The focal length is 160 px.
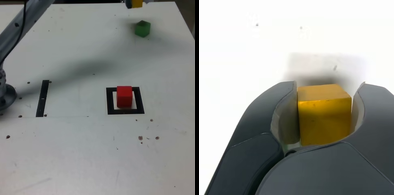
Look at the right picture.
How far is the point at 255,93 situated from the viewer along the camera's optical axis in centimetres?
23.0

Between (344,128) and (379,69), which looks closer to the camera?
(344,128)

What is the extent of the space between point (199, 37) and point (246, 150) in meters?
0.200

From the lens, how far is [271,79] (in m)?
0.226

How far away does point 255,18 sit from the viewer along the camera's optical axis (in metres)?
0.204

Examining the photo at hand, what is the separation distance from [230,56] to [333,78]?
0.147m

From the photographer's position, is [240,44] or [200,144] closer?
[240,44]

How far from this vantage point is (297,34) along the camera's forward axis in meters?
0.212

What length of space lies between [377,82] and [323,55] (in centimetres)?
9.2

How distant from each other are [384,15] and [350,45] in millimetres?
60

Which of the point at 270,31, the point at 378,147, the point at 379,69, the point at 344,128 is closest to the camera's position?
the point at 378,147

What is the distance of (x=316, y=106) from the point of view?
0.112 meters

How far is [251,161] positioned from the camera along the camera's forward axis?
64mm

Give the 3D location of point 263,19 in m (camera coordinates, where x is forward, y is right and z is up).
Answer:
(0.205, -0.043, 0.101)

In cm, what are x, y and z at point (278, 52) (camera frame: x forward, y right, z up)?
(21.7, -2.5, 6.1)

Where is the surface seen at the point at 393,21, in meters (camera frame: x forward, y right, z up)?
(0.216, 0.133, 0.104)

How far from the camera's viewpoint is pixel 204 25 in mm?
202

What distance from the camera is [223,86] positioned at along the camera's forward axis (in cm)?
22.4

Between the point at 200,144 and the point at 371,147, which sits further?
the point at 200,144

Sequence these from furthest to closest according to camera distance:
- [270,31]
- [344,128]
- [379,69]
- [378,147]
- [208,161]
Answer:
[208,161] > [379,69] > [270,31] > [344,128] > [378,147]

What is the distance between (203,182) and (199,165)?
3.3cm

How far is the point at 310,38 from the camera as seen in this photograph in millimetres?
215

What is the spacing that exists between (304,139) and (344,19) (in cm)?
17.4
